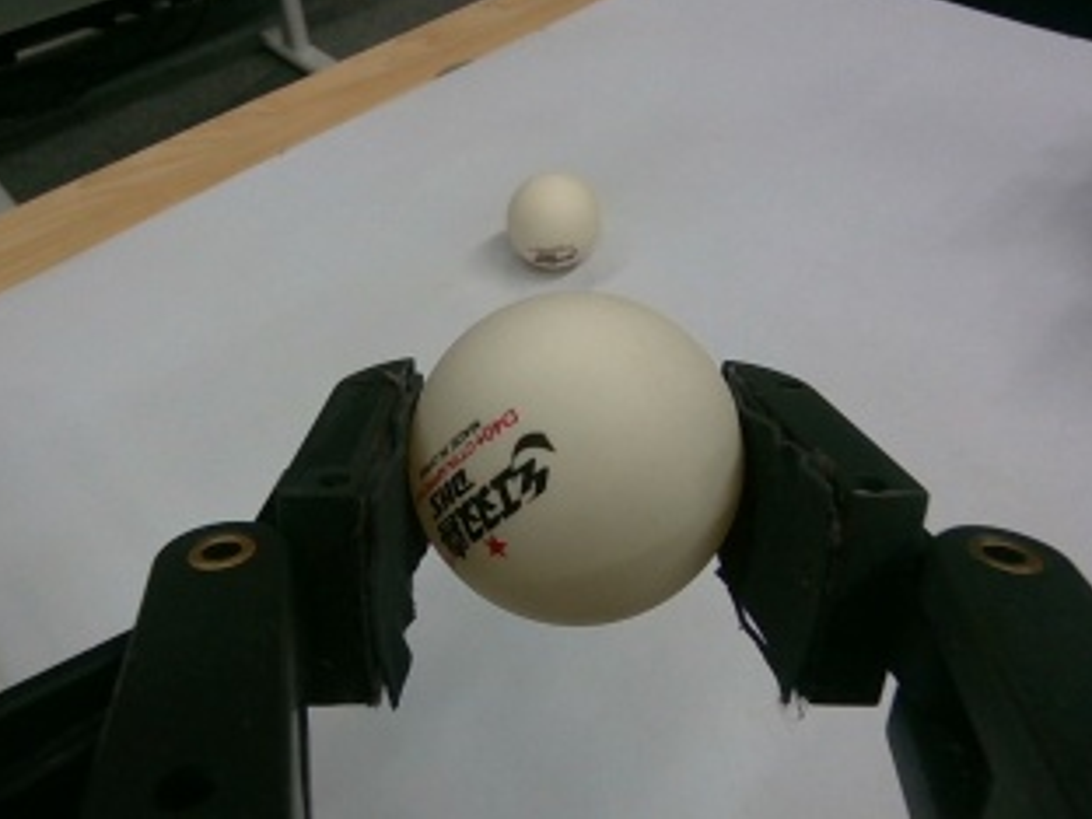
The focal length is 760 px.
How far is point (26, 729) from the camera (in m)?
0.062
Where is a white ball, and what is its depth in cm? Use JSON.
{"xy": [575, 446], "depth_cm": 6.8}
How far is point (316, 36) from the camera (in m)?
1.887
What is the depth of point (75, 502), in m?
0.265
